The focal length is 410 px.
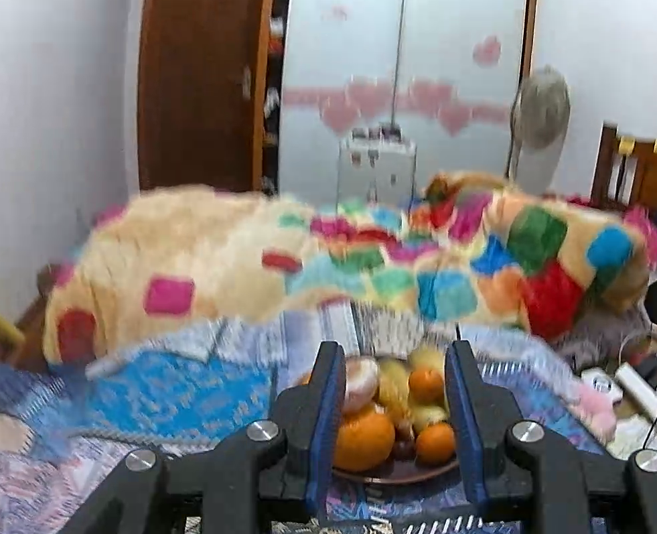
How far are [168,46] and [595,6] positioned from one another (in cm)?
258.2

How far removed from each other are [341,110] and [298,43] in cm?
43.7

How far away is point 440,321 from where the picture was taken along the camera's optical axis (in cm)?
70.9

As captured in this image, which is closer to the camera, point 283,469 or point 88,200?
point 283,469

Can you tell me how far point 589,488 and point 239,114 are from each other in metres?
2.817

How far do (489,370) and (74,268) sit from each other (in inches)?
30.86

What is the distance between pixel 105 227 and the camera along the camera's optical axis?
828 millimetres

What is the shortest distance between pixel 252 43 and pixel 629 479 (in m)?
2.848

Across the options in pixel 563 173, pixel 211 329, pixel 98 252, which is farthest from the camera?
pixel 563 173

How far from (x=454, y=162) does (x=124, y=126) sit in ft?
7.300

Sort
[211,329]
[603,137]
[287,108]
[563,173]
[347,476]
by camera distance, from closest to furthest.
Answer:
[347,476] < [211,329] < [603,137] < [563,173] < [287,108]

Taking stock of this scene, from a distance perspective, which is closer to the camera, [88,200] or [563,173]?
[563,173]

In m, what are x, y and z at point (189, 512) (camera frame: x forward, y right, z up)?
(0.069, -0.030, -0.049)

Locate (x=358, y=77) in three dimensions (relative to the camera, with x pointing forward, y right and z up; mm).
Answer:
(2031, 135, 1008)

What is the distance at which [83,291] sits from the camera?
2.287 feet

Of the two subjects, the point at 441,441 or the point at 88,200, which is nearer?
the point at 441,441

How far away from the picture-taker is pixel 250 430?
8.3 cm

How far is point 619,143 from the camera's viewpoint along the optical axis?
54.05 inches

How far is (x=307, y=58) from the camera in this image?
77.93 inches

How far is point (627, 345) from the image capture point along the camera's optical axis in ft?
2.373

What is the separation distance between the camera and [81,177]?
76.92 inches

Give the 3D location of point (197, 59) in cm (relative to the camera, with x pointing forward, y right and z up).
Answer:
(241.6, -93.1, 135.7)

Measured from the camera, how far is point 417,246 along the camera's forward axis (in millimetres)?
977
